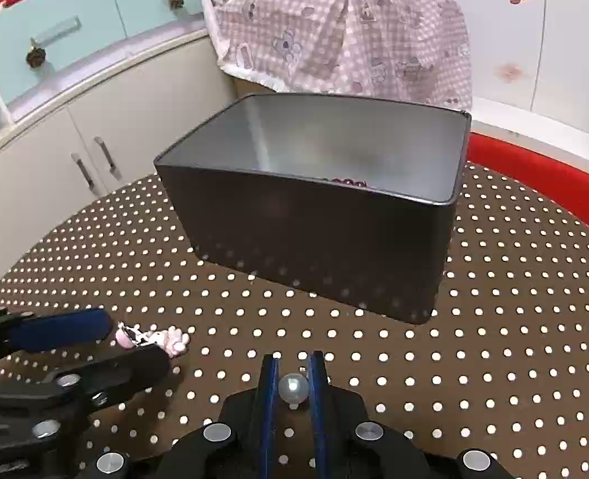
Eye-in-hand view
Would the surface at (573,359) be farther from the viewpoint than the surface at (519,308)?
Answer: No
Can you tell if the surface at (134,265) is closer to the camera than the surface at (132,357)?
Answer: No
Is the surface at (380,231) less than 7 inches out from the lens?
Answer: Yes
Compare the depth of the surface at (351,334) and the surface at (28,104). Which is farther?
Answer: surface at (28,104)
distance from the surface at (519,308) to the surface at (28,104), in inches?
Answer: 37.9
